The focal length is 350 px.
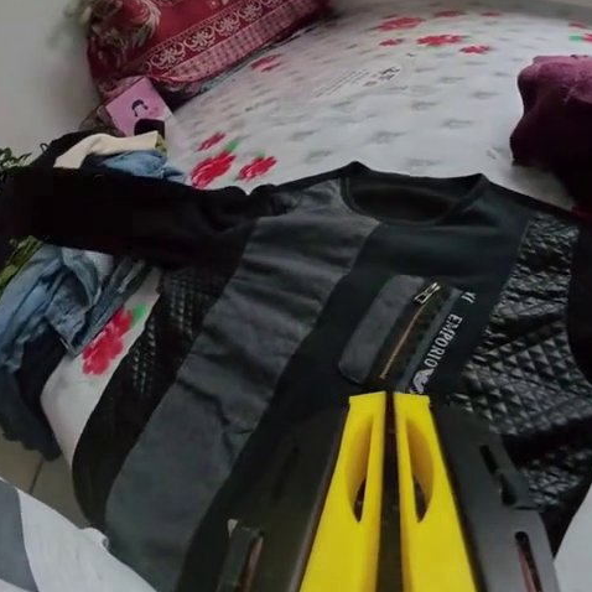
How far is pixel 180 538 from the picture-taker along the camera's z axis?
0.758ft

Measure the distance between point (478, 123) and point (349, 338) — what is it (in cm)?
40.0

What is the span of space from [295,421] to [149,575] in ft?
0.629

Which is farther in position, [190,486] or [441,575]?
[190,486]

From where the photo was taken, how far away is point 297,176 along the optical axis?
1.677ft

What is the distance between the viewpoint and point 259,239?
395mm

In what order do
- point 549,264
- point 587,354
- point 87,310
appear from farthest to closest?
1. point 87,310
2. point 549,264
3. point 587,354

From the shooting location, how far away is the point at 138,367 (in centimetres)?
37.9

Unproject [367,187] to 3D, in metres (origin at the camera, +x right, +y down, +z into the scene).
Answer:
(0.080, -0.133, 0.415)

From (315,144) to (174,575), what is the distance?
0.592 m

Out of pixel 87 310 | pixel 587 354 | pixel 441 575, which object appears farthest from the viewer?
pixel 87 310

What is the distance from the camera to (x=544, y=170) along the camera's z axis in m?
0.342

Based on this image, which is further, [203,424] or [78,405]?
[78,405]

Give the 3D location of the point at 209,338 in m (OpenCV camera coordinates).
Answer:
(-0.087, 0.039, 0.349)

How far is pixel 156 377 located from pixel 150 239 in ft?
0.696

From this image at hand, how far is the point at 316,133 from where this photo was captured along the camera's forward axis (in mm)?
589

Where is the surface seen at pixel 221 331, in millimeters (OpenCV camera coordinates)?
(-75, 32, 347)

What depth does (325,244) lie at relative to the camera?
0.358m

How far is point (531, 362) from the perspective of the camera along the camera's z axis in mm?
206

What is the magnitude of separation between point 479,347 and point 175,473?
27.5 cm

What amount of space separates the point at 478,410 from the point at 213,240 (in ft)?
1.139

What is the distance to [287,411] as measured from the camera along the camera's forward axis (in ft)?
0.874

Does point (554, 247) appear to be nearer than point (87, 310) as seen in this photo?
Yes
